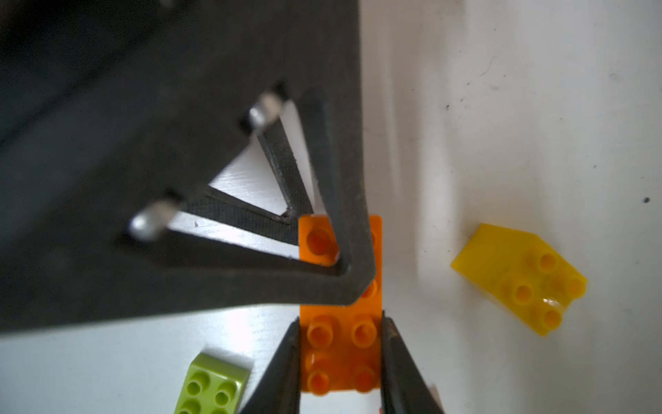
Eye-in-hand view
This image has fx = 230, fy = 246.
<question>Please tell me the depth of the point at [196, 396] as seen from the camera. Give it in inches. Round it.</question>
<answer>Roughly 5 inches</answer>
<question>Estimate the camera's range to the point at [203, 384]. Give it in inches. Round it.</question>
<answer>Roughly 5 inches</answer>
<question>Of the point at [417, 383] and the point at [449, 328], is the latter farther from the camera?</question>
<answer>Yep</answer>
